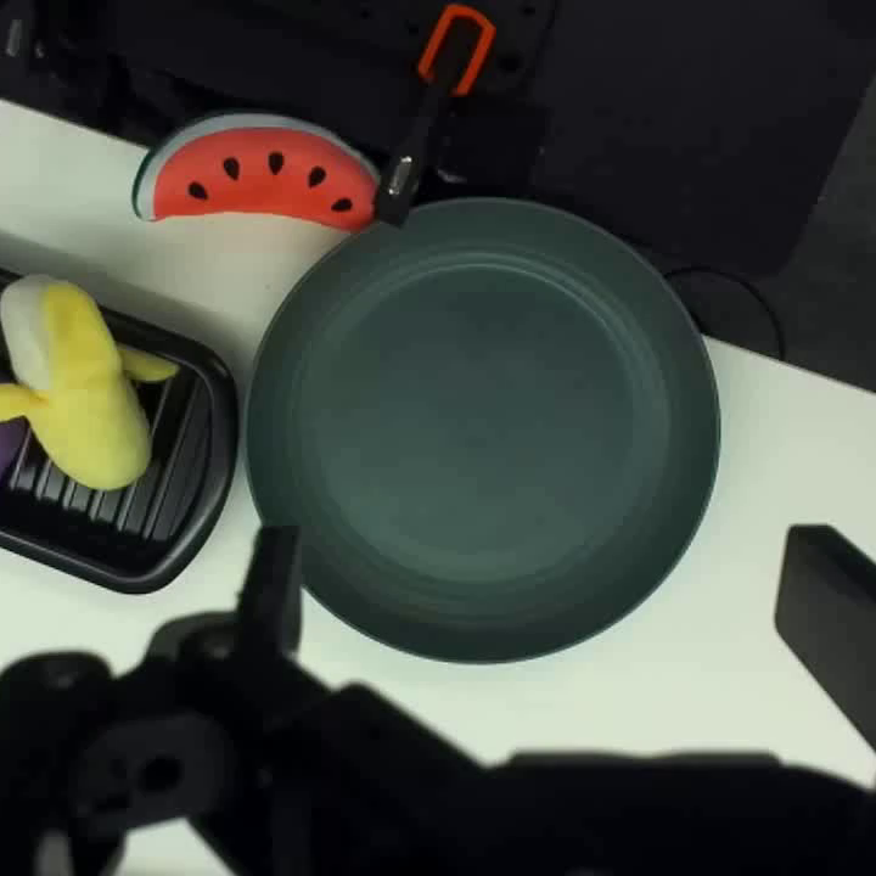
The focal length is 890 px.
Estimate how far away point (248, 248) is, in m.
0.501
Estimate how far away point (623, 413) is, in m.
0.491
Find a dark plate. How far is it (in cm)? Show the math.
Location: (482, 426)
Endpoints: (358, 234), (610, 625)
Apparent size = sqrt((610 - 358)**2 + (625 - 234)**2) = 465 px
Physical size ~ 25.3 cm
Distance = focal length * physical size / apparent size = 890 * 25.3 / 465 = 48.4 cm
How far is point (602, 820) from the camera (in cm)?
8.4
